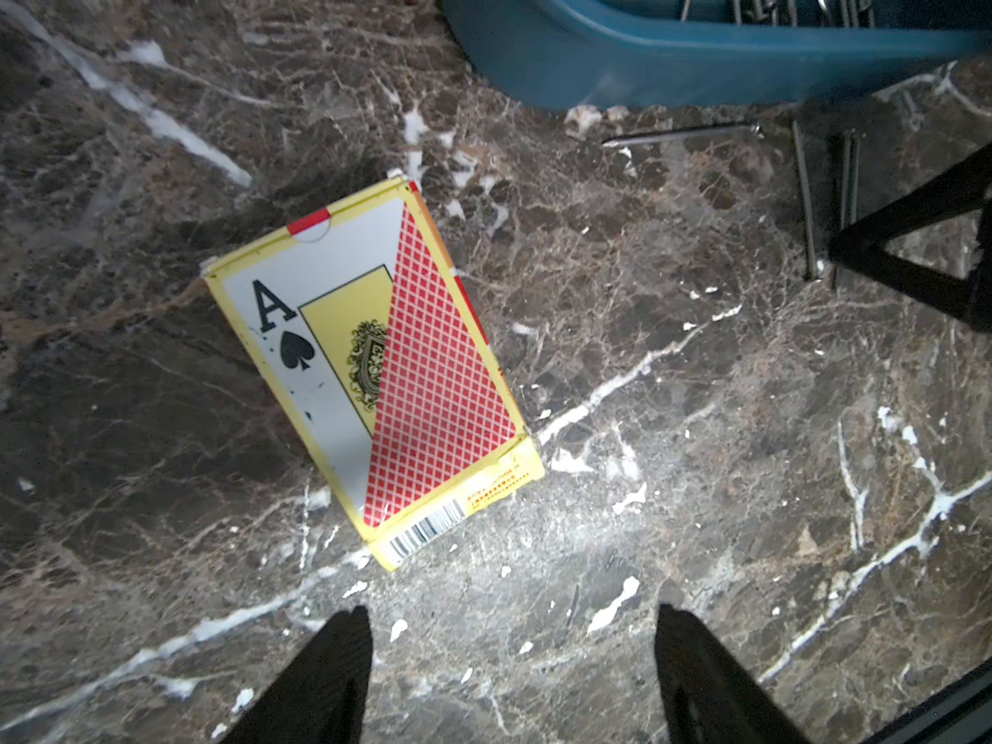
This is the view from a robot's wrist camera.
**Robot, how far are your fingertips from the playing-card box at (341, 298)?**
approx. 0.10 metres

